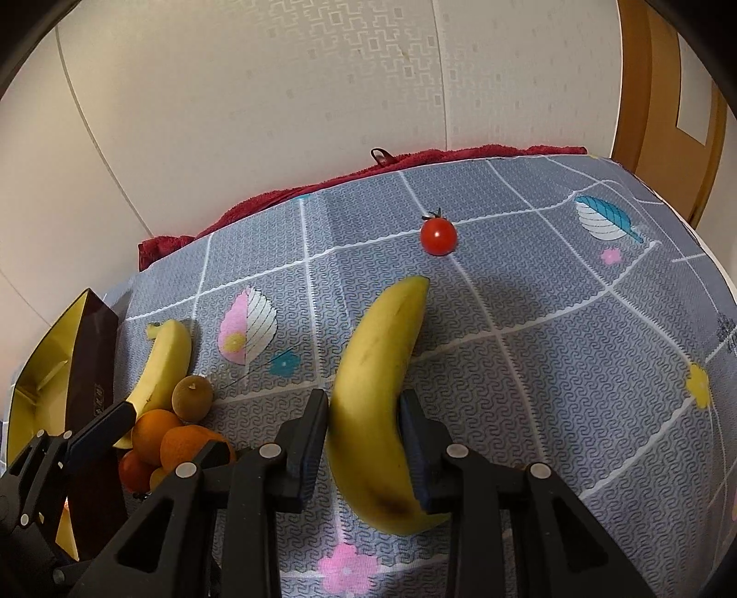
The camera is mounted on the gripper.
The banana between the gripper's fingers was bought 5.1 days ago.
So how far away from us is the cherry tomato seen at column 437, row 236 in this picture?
180 millimetres
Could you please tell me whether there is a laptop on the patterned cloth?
No, there is no laptop on the patterned cloth.
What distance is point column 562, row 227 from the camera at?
189 millimetres
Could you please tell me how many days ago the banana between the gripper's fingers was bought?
The banana between the gripper's fingers was bought 5.1 days ago.
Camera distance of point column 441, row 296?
173 millimetres
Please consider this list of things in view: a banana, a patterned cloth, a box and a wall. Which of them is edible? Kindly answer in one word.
Banana
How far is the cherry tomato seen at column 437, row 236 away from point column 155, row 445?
219 millimetres
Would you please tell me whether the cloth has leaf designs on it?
Yes, the cloth has leaf designs on it.
